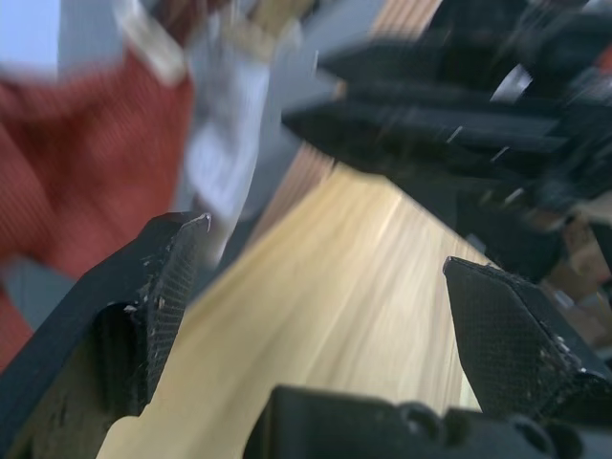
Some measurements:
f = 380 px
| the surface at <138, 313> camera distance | 6.1 centimeters |
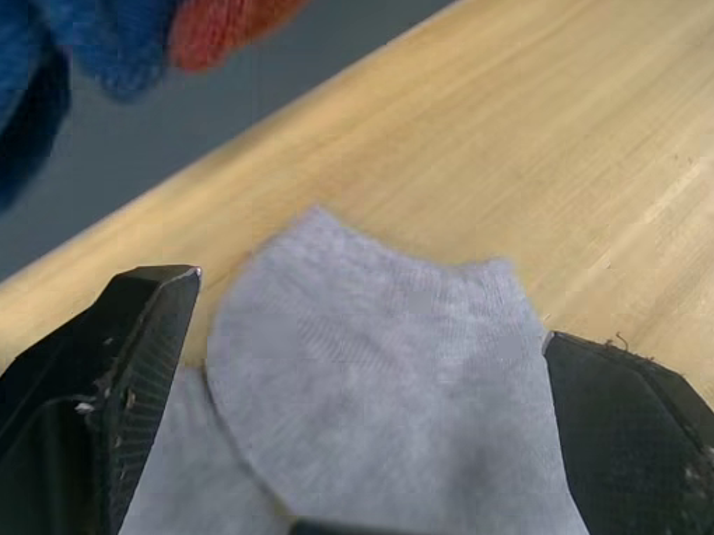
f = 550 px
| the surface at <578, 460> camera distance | 9.2 centimeters |
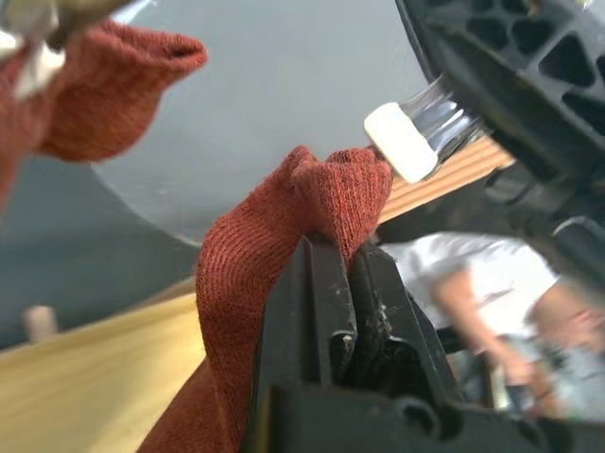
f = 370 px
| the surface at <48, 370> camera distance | 25.8 centimeters |
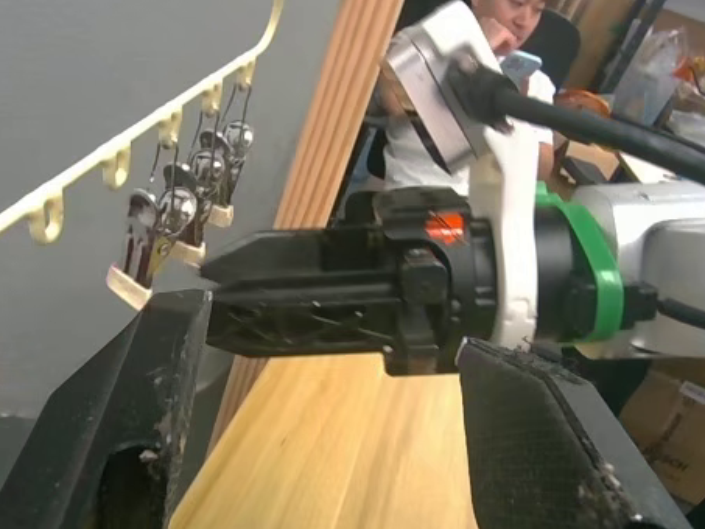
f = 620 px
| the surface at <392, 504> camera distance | 45.3 centimeters |
